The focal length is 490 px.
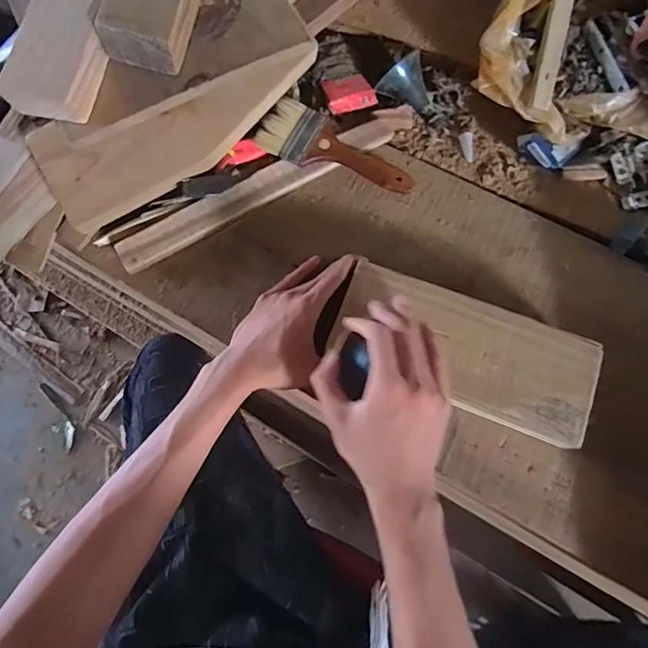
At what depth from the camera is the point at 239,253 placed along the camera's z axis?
52.9 cm

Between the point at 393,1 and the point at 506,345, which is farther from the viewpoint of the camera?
the point at 393,1

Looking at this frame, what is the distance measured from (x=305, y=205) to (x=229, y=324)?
0.159 meters

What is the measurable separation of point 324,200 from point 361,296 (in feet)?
0.462

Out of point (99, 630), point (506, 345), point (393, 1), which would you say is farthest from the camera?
point (393, 1)

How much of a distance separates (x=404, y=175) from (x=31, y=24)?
0.403 metres

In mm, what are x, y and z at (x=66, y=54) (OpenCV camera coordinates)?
(-229, -241, 398)

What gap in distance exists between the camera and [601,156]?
0.560 m

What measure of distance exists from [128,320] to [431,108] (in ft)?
2.088

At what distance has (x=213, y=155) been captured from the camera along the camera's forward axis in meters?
0.511

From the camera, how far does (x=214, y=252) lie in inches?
20.81

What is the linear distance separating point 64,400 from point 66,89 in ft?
2.882

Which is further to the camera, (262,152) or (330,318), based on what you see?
(262,152)

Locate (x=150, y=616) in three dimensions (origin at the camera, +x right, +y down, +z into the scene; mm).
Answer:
(-164, 269, 494)

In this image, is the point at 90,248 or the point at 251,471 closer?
the point at 90,248

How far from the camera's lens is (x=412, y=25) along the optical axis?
1.851 feet

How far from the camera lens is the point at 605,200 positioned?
56.3 centimetres

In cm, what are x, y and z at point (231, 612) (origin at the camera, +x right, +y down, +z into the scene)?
(-9.0, 27.1, 50.8)

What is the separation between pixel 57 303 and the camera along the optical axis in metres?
1.154

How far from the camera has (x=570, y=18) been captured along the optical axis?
49.9cm

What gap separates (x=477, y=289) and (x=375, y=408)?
209 millimetres

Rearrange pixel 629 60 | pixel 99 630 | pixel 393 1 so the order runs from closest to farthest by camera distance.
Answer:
pixel 99 630
pixel 629 60
pixel 393 1

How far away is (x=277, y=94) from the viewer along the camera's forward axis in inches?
20.43
